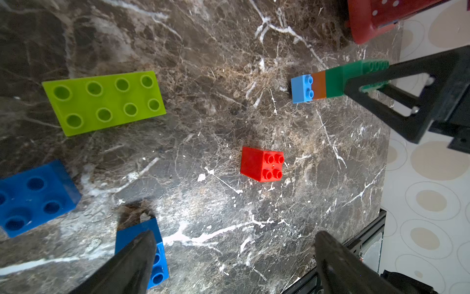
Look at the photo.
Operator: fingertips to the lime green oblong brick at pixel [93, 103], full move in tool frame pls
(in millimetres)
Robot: Left by 93 millimetres, up by 63 millimetres, forward by 48 millimetres.
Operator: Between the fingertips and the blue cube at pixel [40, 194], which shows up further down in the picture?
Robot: The fingertips.
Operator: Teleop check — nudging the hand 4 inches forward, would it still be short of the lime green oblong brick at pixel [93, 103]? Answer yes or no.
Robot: No.
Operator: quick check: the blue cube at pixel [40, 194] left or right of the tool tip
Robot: Left.
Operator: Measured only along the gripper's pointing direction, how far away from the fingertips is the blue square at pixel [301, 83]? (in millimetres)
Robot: Approximately 164 millimetres.
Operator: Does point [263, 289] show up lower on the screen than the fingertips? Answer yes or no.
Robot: Yes.
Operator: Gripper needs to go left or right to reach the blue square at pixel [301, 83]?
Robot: Right.
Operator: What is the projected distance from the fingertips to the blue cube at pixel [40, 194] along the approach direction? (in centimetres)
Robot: Approximately 1.5 centimetres.
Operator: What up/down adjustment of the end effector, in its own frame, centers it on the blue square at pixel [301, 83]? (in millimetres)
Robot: Up by 61 millimetres.
